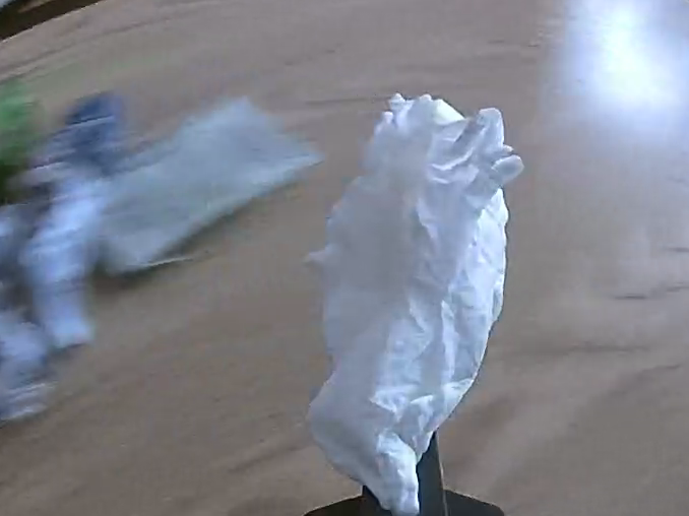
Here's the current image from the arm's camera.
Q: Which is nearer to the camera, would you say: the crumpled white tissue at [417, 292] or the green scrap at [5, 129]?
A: crumpled white tissue
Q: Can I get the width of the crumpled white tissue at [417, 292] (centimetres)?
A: 3.7
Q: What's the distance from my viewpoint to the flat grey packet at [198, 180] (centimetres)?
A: 26.6
